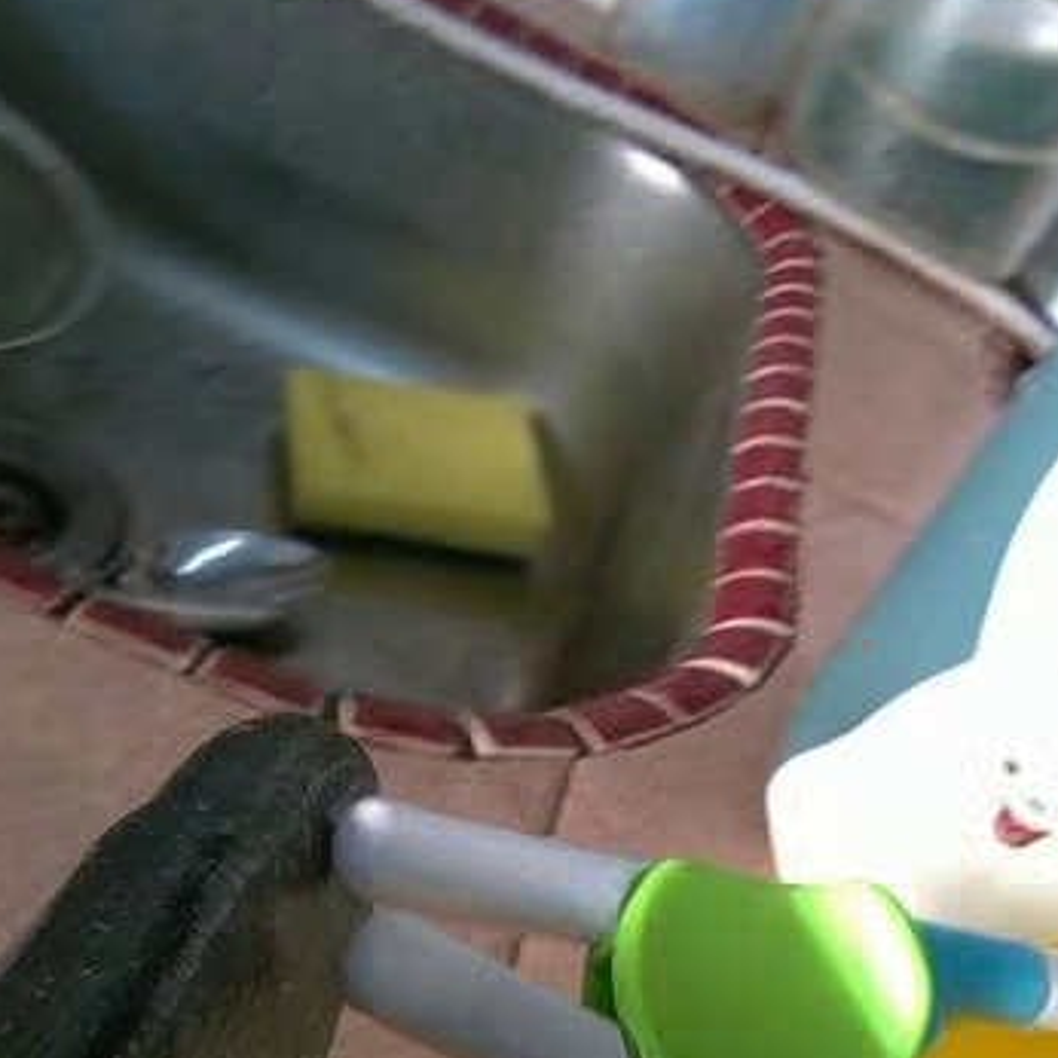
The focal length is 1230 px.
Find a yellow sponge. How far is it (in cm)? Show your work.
Location: (438, 466)
Edges: (288, 446), (546, 480)
Apparent size = sqrt((546 - 288)^2 + (480 - 446)^2) = 260 px
Physical size ≈ 9.7 cm
Depth = focal length * physical size / apparent size = 1230 * 9.7 / 260 = 45.9 cm
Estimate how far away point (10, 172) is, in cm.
43.0
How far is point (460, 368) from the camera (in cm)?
50.1
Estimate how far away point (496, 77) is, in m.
0.428
